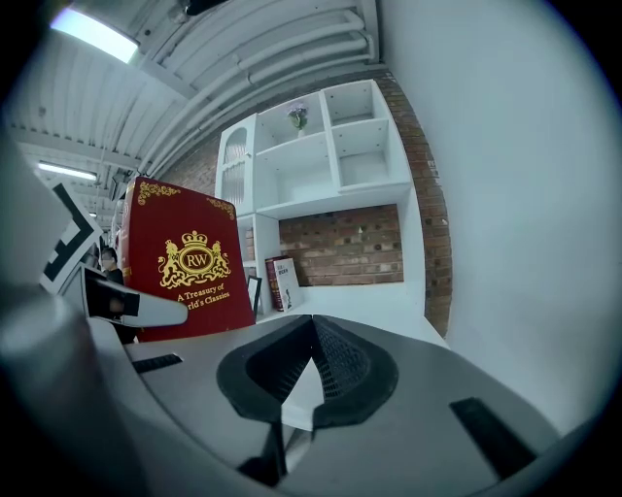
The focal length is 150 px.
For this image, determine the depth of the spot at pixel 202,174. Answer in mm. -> I'd say 1306 mm.
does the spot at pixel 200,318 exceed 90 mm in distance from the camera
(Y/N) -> Y
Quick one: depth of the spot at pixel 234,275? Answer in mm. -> It's roughly 222 mm from the lens.
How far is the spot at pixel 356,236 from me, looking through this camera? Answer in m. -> It's about 0.85 m away.
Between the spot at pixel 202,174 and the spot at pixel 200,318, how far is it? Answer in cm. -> ~180 cm
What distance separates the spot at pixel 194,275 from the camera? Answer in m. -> 0.16 m, roughly.
